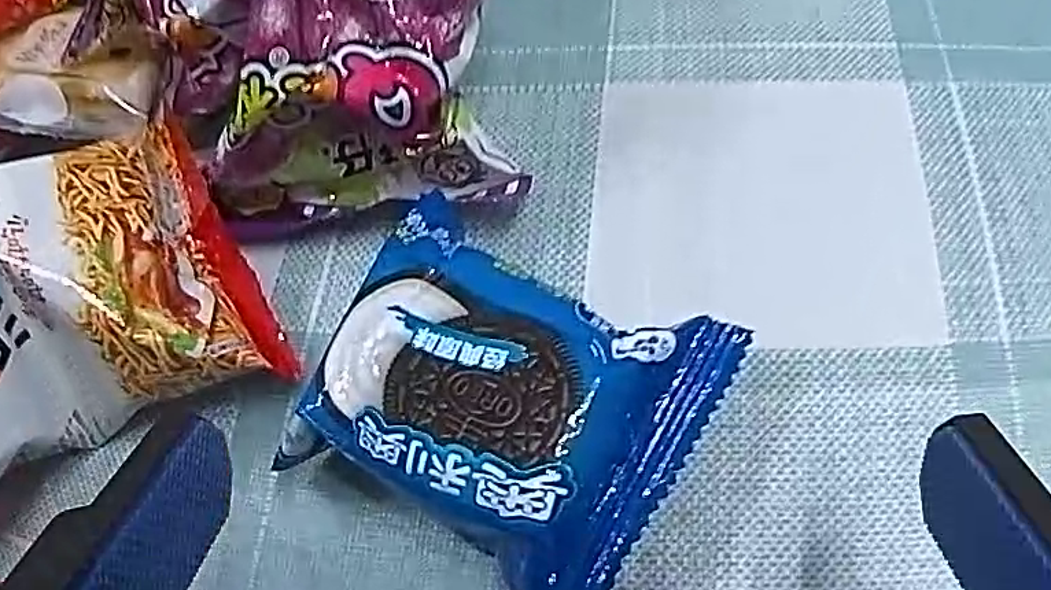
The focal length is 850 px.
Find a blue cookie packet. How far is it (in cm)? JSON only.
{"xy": [511, 420], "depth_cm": 15.0}
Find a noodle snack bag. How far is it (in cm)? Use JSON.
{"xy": [58, 324], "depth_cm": 16.3}
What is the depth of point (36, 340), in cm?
16.5
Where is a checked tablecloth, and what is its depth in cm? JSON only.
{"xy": [881, 63], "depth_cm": 23.1}
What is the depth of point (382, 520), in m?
0.172
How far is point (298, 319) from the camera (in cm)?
20.6
